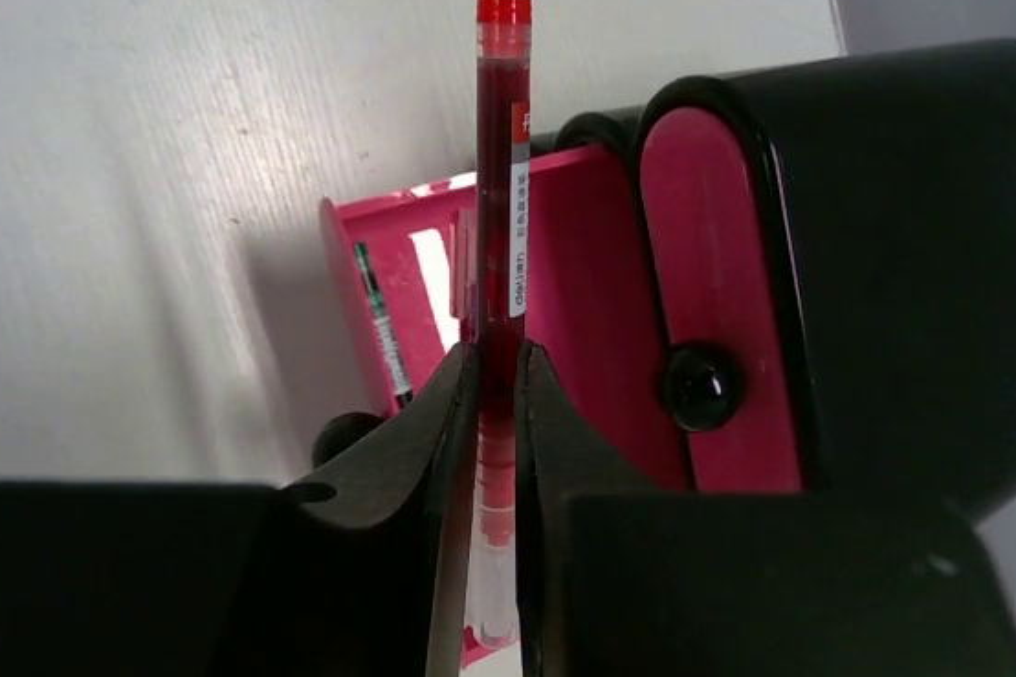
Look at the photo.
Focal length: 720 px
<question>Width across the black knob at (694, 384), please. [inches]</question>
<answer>1.0 inches</answer>
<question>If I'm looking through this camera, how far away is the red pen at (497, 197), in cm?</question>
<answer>12.9 centimeters</answer>
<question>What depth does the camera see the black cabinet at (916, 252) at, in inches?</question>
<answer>9.7 inches</answer>
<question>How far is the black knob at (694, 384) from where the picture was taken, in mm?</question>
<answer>230 millimeters</answer>
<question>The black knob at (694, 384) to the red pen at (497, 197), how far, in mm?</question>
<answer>127 millimeters</answer>
